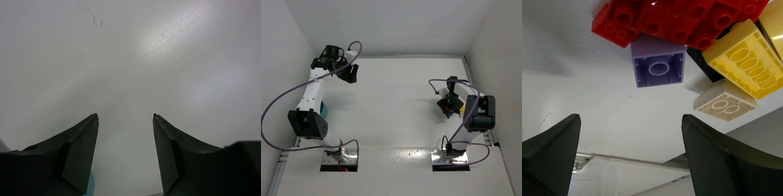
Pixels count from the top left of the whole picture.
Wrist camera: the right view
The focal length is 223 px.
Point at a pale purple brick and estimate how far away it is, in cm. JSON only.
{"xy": [658, 65], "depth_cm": 14.2}
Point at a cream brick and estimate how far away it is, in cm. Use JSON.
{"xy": [725, 102], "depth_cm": 17.9}
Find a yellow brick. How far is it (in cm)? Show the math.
Position in the image: (748, 57)
Endpoints: (728, 79), (771, 48)
Span in pixels = √((771 − 728)² + (79 − 48)²) = 53 px
Actual span ≈ 3.2 cm
Distance from the camera = focal length × actual span / span in pixels = 223 × 3.2 / 53 = 13.5 cm
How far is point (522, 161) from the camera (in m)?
0.072
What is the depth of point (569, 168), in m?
0.122
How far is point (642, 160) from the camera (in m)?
0.360
